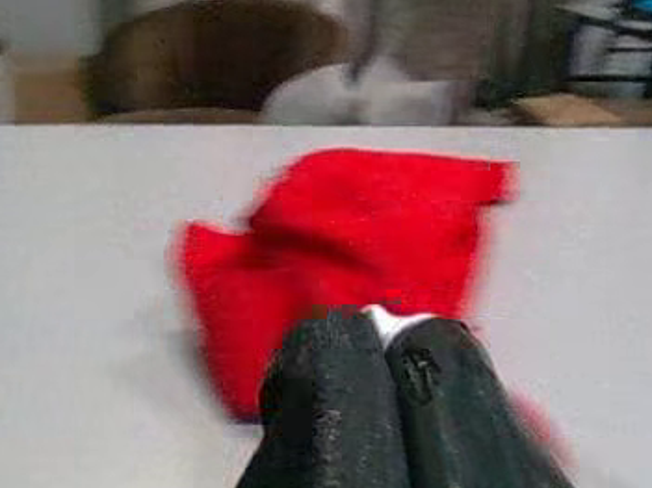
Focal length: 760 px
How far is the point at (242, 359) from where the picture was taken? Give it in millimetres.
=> Looks like 347 millimetres.
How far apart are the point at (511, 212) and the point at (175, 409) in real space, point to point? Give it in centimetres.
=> Just about 34.8 centimetres.
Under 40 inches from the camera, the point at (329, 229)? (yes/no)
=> Yes.
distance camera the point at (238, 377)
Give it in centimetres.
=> About 34.2 centimetres.
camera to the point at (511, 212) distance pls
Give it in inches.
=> Looks like 23.7 inches.
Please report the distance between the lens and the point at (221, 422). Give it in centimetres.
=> Its depth is about 34.1 centimetres.
